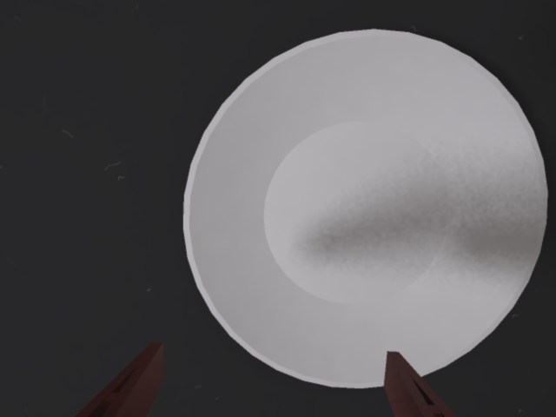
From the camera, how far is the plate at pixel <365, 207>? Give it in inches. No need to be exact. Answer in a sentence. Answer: Along the camera's viewing axis, the plate at pixel <365, 207> is 8 inches out.
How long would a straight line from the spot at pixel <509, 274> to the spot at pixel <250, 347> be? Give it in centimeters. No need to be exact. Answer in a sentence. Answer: The Euclidean distance from the spot at pixel <509, 274> to the spot at pixel <250, 347> measures 14 centimeters.
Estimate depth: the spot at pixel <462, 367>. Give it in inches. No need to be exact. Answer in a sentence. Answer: From where the picture was taken, the spot at pixel <462, 367> is about 9 inches away.
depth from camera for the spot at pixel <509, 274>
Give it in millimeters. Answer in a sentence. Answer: In this image, the depth of the spot at pixel <509, 274> is roughly 193 millimeters.
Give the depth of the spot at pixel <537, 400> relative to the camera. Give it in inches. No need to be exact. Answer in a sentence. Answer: The camera is separated from the spot at pixel <537, 400> by 9 inches.
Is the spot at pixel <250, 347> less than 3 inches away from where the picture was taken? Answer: no
